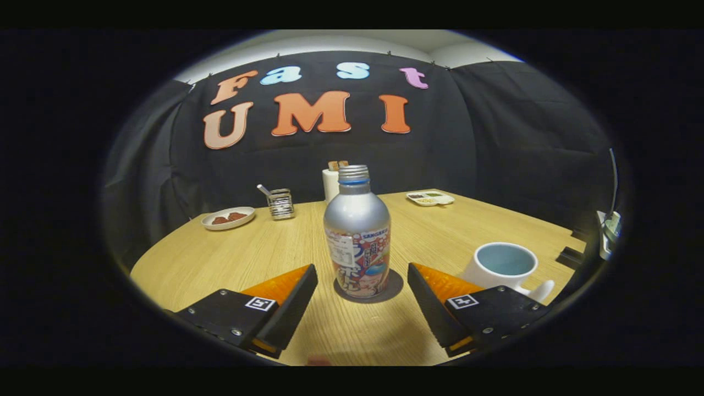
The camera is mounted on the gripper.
<question>Find the distance between the white plate at (229, 218) and the white cylinder at (330, 184). [cm]</question>
<answer>About 35.1 cm.</answer>
<question>depth from camera for the bottle at (358, 236)
[cm]</question>
<answer>About 15.6 cm.</answer>
<question>Estimate the distance that separates the white cup at (503, 267) and the shallow divided dish at (430, 198). [cm]</question>
<answer>About 45.7 cm.</answer>
